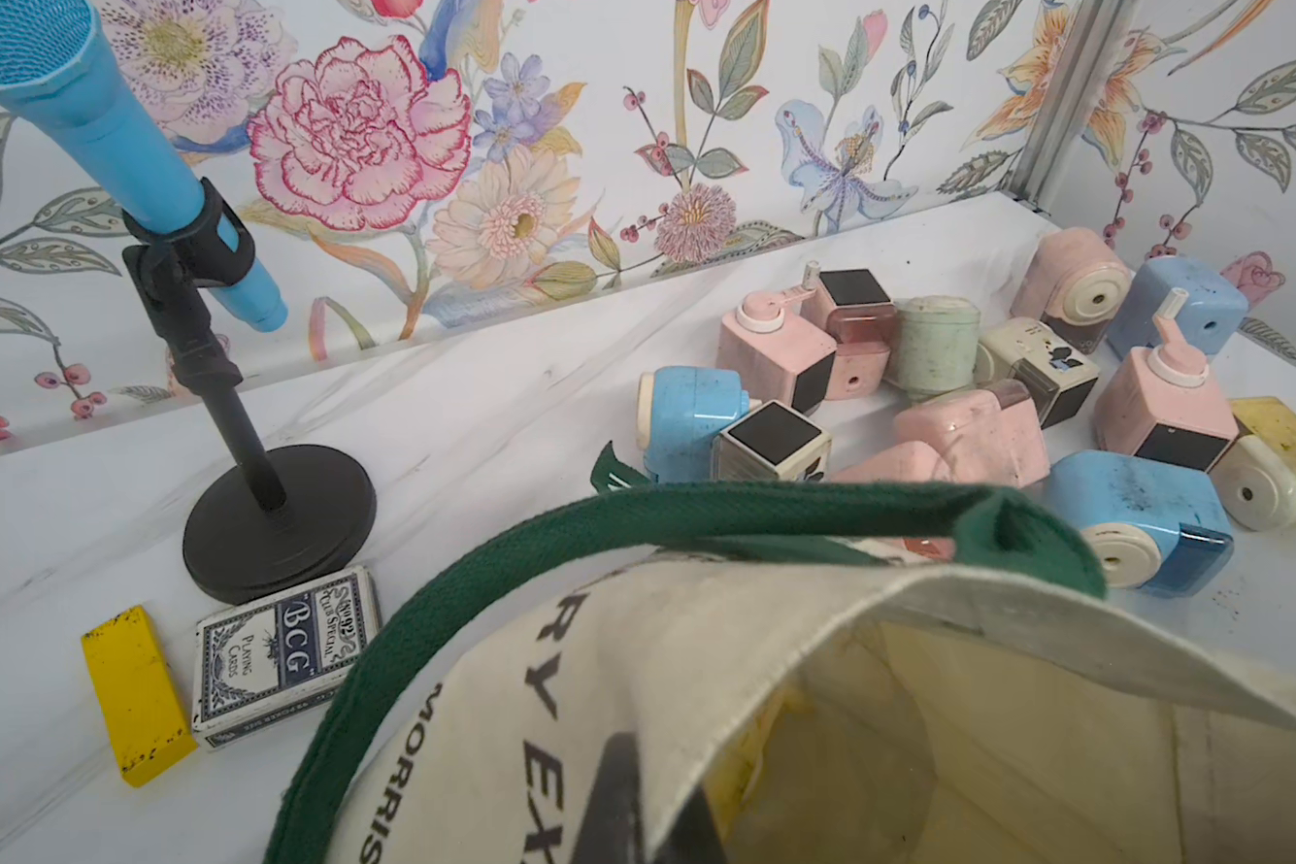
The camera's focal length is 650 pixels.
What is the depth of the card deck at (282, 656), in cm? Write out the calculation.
Physical size: about 6.5 cm
Edge pixels: (263, 599), (301, 710)
Apparent size = sqrt((301 - 263)^2 + (710 - 599)^2) = 117 px
Depth = focal length * physical size / apparent size = 650 * 6.5 / 117 = 36.1 cm
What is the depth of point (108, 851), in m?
0.298
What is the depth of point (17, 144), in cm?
39.8
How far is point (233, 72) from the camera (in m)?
0.419
